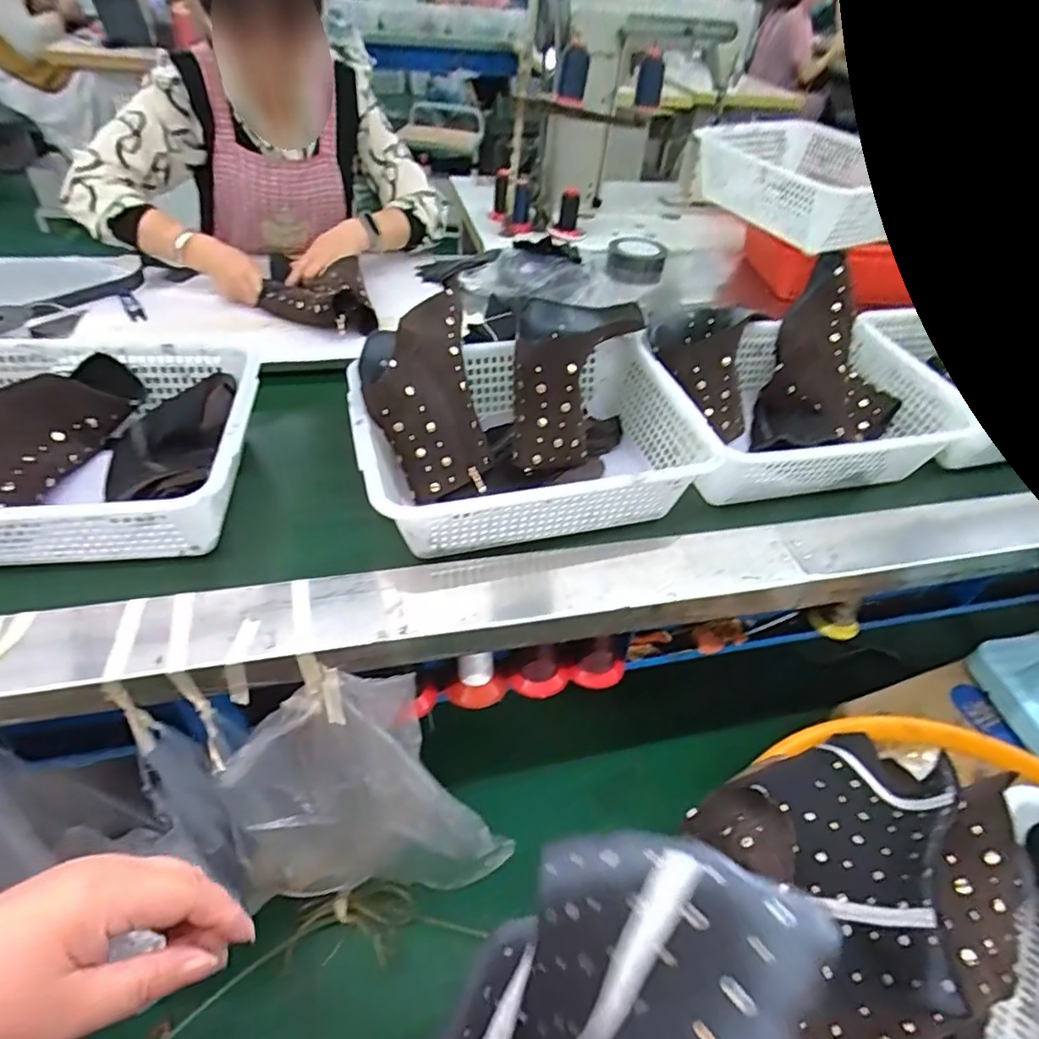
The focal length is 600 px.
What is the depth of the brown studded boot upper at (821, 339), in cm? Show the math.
Edges: (827, 252), (827, 445)
Actual span ≈ 29.7 cm
Span in pixels = 445 - 252 = 193 px
Distance = focal length * actual span / span in pixels = 600 * 29.7 / 193 = 92.3 cm
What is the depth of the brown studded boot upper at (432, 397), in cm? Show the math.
Edges: (408, 311), (445, 498)
Actual span ≈ 23.9 cm
Span in pixels = sqrt((445 - 408)^2 + (498 - 311)^2) = 191 px
Distance = focal length * actual span / span in pixels = 600 * 23.9 / 191 = 75.1 cm
